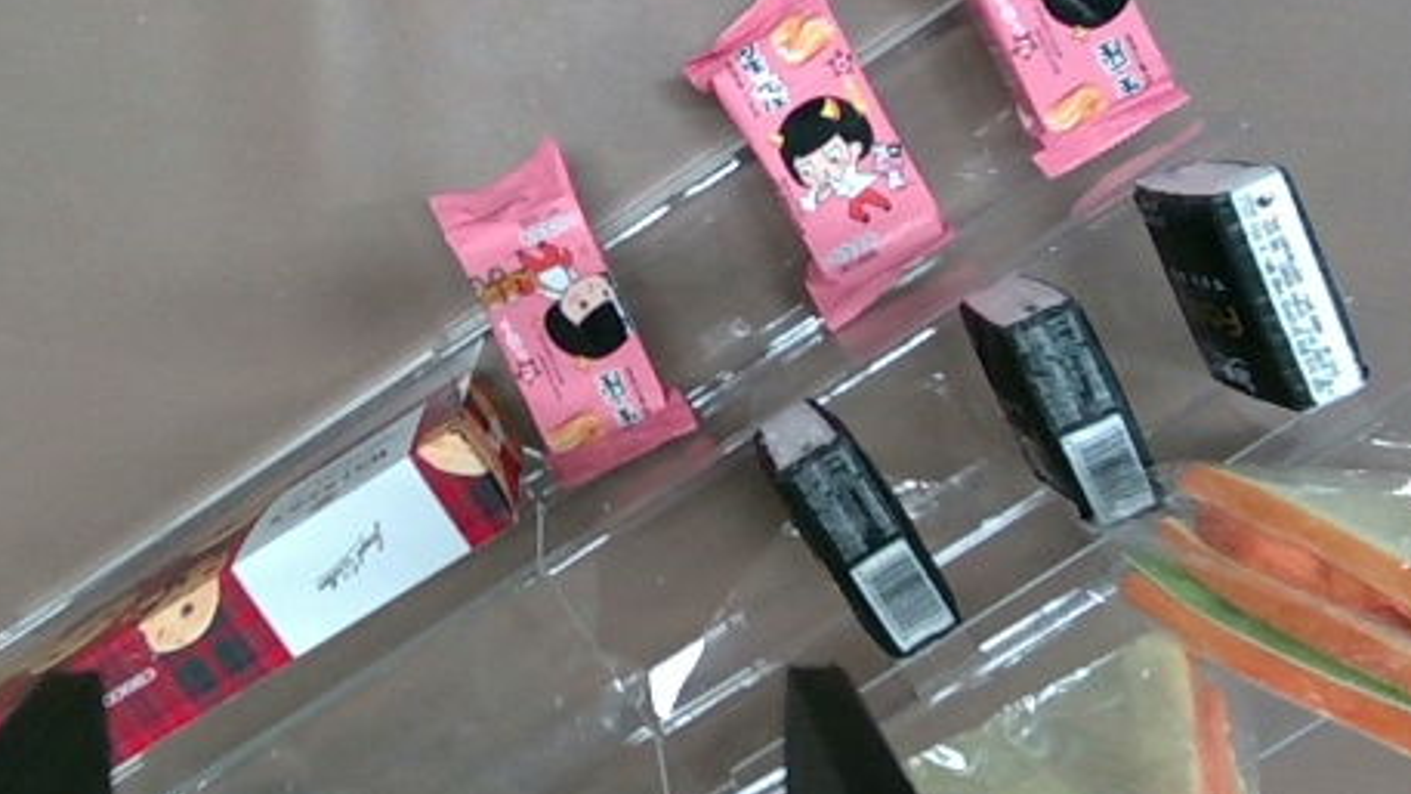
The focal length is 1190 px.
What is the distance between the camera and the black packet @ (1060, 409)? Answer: roughly 361 mm
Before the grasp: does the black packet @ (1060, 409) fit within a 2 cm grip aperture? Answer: no
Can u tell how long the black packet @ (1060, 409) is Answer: roughly 81 mm
